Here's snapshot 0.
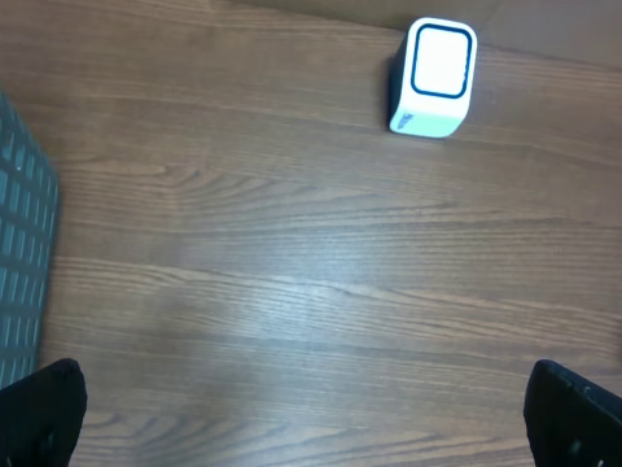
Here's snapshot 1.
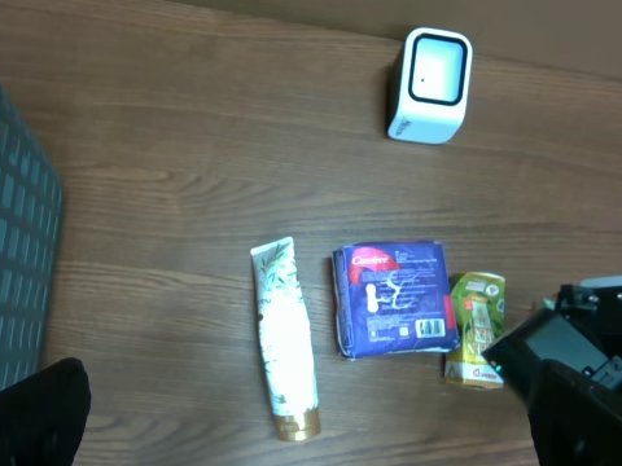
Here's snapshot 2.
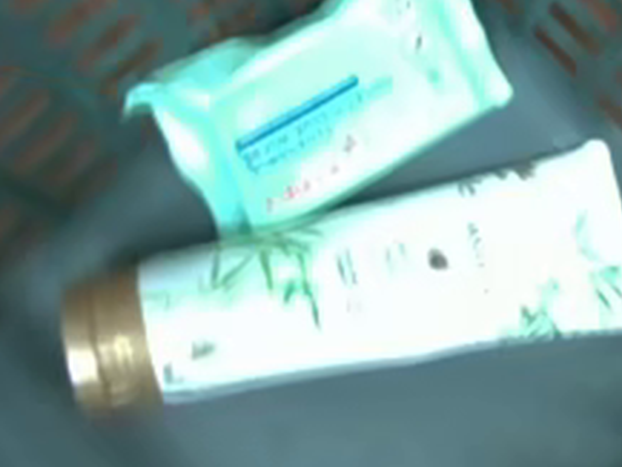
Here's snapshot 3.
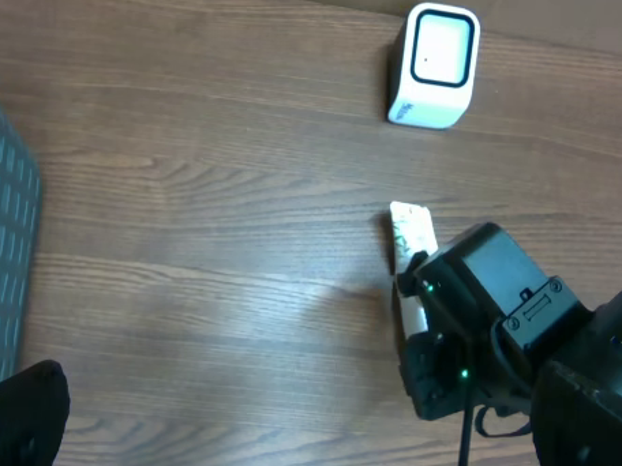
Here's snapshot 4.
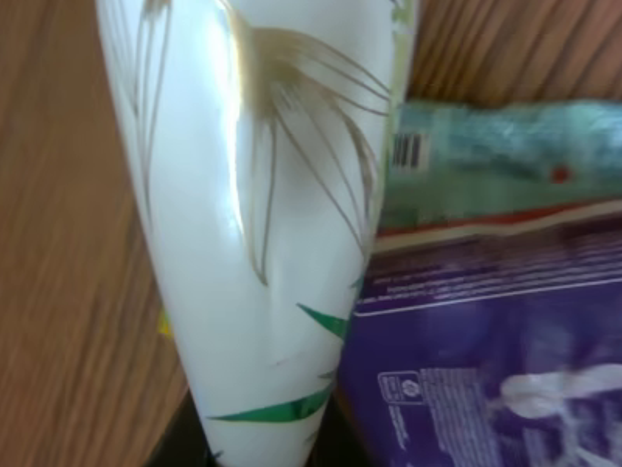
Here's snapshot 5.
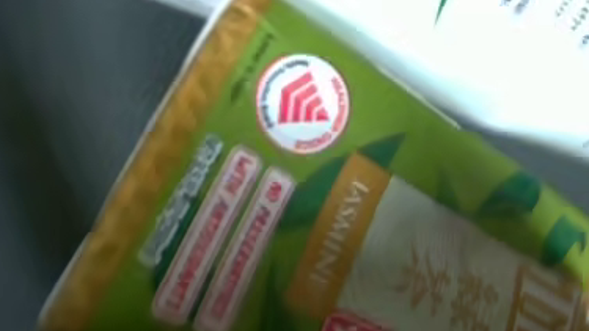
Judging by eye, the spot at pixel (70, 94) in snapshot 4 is 0.233 m from the camera.
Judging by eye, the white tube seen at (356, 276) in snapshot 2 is 0.352 m from the camera.
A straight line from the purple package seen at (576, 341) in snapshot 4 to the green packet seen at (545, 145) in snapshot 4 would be 0.067 m long.
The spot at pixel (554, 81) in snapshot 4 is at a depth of 0.198 m.
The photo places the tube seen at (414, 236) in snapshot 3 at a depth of 0.512 m.
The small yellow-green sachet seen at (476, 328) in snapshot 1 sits 0.492 m from the camera.
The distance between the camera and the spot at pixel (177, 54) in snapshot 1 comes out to 0.557 m.
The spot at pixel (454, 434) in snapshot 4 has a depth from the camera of 0.190 m.
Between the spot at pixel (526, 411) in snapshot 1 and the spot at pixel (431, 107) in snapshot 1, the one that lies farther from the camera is the spot at pixel (431, 107) in snapshot 1.
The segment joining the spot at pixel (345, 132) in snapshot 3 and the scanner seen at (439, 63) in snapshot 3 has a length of 0.134 m.
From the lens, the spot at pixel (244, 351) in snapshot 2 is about 0.346 m away.
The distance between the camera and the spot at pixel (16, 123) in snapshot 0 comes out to 0.345 m.
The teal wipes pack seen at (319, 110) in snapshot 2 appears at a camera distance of 0.354 m.
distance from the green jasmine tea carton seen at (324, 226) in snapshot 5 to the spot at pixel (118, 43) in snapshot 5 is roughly 0.064 m
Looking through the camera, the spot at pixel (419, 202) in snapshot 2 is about 0.357 m away.
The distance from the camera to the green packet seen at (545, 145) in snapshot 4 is 0.179 m.
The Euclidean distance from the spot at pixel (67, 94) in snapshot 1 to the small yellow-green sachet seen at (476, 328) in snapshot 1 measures 0.573 m.
